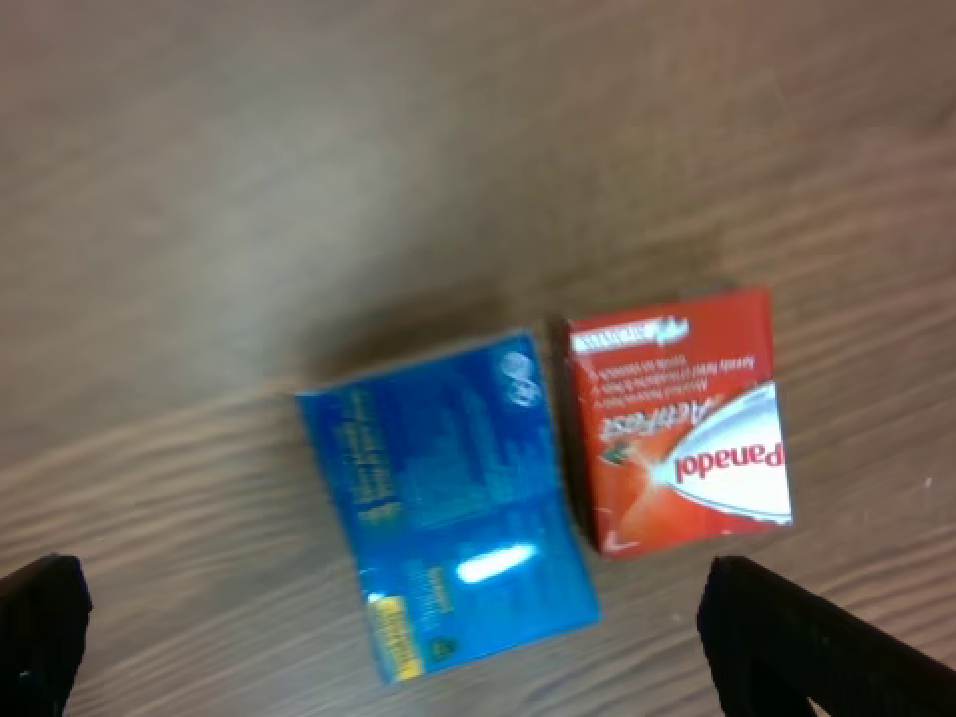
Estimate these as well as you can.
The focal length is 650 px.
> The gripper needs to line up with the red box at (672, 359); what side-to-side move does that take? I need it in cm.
right 9.5
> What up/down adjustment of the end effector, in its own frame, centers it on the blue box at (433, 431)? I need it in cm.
down 4.0
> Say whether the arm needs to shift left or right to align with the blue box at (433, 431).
right
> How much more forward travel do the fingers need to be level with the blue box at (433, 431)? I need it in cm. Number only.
11.3
